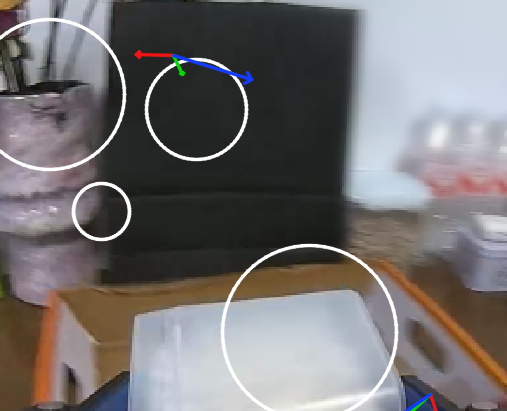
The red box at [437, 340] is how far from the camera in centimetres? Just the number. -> 39.9
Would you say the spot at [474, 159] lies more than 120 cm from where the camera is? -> no
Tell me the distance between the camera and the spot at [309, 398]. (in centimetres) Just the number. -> 12.1
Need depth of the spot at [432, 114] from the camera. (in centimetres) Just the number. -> 59.8
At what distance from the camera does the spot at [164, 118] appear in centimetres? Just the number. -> 46.5
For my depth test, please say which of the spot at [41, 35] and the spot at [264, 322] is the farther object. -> spot at [41, 35]
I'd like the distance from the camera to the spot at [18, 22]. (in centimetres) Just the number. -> 35.6
